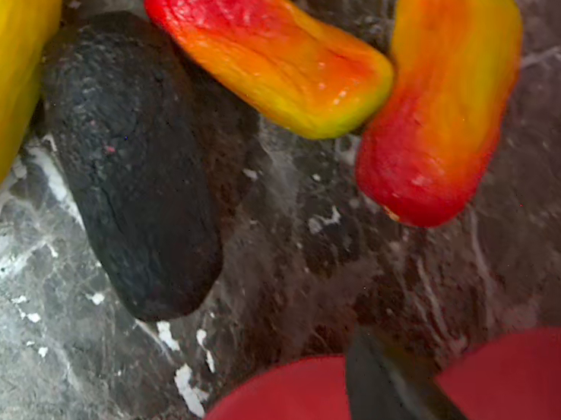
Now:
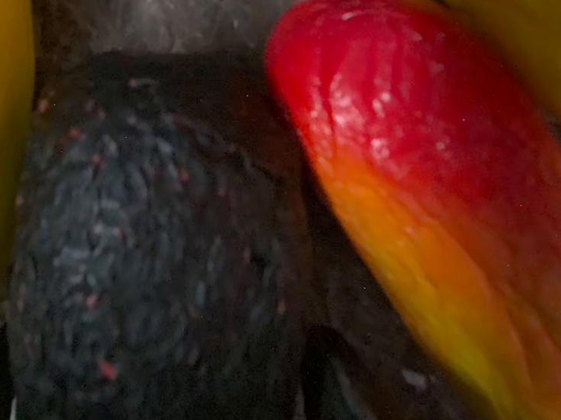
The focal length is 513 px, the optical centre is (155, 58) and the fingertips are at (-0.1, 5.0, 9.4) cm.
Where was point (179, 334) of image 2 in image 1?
[134, 121]
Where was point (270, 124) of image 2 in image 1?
[147, 25]
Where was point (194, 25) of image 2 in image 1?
out of view
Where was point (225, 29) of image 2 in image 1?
out of view
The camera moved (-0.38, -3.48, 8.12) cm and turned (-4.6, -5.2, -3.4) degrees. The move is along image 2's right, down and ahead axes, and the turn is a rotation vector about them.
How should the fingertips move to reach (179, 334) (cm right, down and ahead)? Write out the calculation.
Match in image 1: (134, 121)
Lens distortion: small
With the camera's turn undone = (134, 121) rotated by (4.6, 5.2, 3.4) degrees = (178, 80)
Shift in y = 80 - 334 = -254 px
Pixels from centre = 80 - 58 = 22 px
Depth = (focal length * move down - pixels from centre * move ahead) / shift = (513 * (-3.48) - 22 * 8.12) / (-254) = (-1785.24 - 178.64) / (-254) = -1963.88 / (-254) = 7.7 cm
Right of the camera: about 0.4 cm
Down from the camera: about 3.9 cm
From the fingertips = (right, down, depth) - fingertips = (0.4, 3.9, 7.7) - (-0.1, 5.0, 9.4) = (0.5, -1.1, -1.7) cm
Between the fingers? maybe
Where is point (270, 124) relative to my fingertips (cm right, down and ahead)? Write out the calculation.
Match in image 1: (147, 25)
Lens distortion: small
With the camera's turn undone = (147, 25) rotated by (4.6, 5.2, 3.4) degrees = (197, -16)
Shift in y = -16 - 124 = -140 px
Pixels from centre = -16 - 58 = -74 px
Depth = (focal length * move down - pixels from centre * move ahead) / shift = (513 * (-3.48) - (-74) * 8.12) / (-140) = (-1785.24 - (-600.88)) / (-140) = -1184.36 / (-140) = 8.5 cm
Right of the camera = (x - centre x) * depth / focal length = (270 - 155) * 8.5 / 513 = 1.9 cm
Down from the camera = (y - centre y) * depth / focal length = (124 - 58) * 8.5 / 513 = 1.1 cm
From the fingertips = (right, down, depth) - fingertips = (1.9, 1.1, 8.5) - (-0.1, 5.0, 9.4) = (2.0, -3.9, -0.9) cm
Between the fingers? no
